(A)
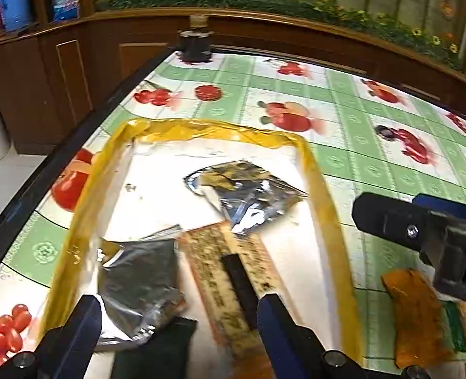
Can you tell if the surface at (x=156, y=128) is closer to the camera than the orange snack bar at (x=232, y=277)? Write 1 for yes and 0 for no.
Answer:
0
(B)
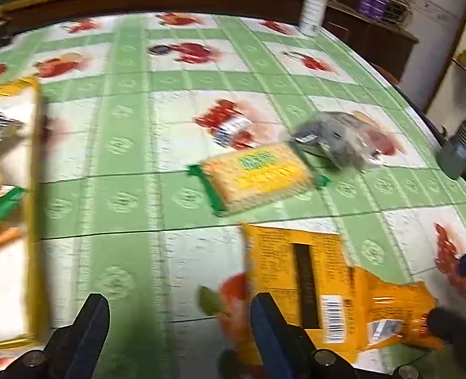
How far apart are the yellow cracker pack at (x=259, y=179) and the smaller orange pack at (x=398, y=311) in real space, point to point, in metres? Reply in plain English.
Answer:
Best guess: 0.144 metres.
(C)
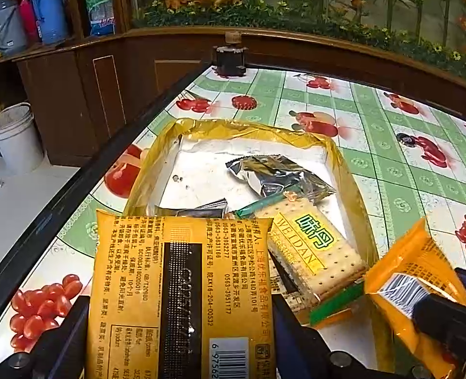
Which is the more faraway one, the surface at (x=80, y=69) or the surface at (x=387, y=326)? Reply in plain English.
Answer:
The surface at (x=80, y=69) is deeper.
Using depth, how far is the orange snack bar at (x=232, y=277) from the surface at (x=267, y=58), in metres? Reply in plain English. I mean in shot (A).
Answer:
0.519 metres or so.
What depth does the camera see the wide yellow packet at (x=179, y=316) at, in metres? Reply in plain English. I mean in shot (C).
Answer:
0.098 metres or so.
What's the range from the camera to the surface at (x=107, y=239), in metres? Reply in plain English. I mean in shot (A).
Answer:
The camera is 0.230 metres from the surface at (x=107, y=239).
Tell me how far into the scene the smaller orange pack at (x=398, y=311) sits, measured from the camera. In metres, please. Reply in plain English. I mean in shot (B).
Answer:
It's 0.175 metres away.
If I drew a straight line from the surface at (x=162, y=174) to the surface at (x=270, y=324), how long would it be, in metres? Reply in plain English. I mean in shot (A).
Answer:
I'd say 0.218 metres.
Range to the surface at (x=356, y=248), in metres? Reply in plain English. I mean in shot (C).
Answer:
That's 0.240 metres.
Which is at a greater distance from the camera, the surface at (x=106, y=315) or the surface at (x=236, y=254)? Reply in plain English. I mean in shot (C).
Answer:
The surface at (x=236, y=254), I'd say.
